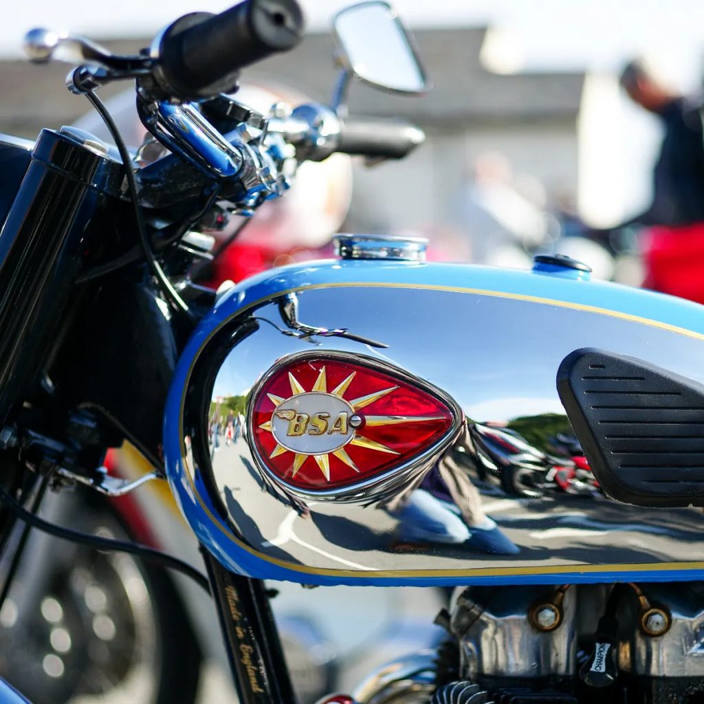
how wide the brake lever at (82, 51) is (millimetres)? 18 millimetres wide.
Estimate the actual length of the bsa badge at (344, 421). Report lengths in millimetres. around 150 millimetres
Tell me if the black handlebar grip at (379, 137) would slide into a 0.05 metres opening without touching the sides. yep
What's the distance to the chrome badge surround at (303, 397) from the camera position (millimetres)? The depth is 1089 millimetres.
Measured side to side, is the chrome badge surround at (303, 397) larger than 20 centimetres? nope
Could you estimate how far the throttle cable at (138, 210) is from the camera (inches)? 44.6 inches.
